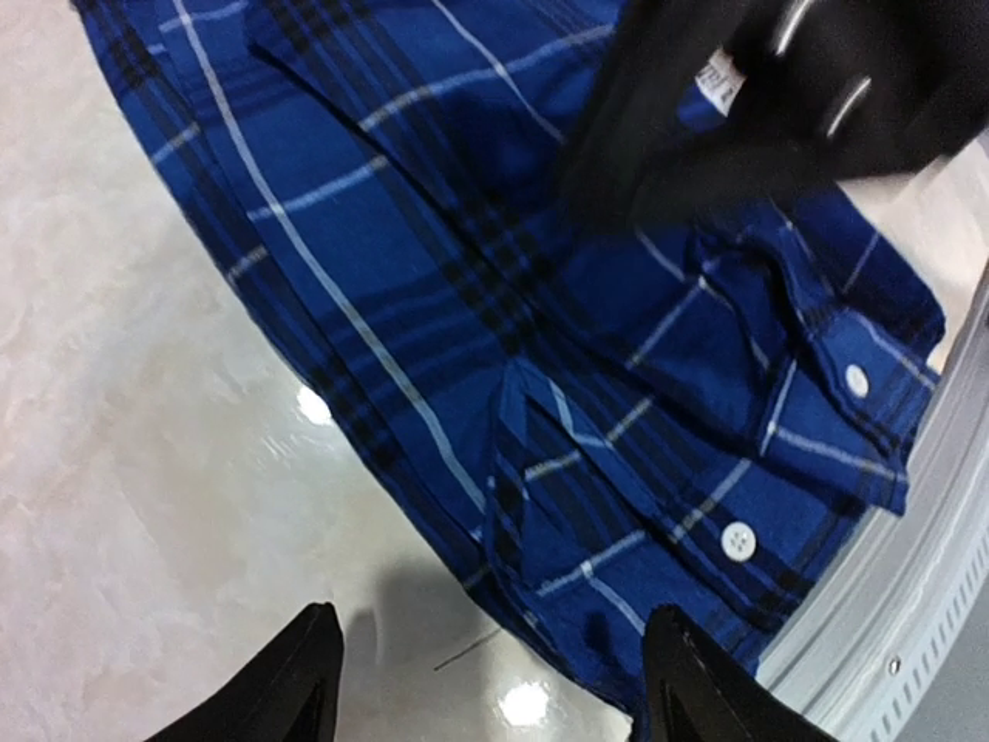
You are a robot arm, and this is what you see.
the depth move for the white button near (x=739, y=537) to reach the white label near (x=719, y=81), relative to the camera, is farther
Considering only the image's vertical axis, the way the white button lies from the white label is down.
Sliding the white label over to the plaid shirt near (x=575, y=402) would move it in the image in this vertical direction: down.
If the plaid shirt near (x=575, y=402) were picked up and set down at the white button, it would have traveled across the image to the right.
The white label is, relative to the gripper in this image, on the right.
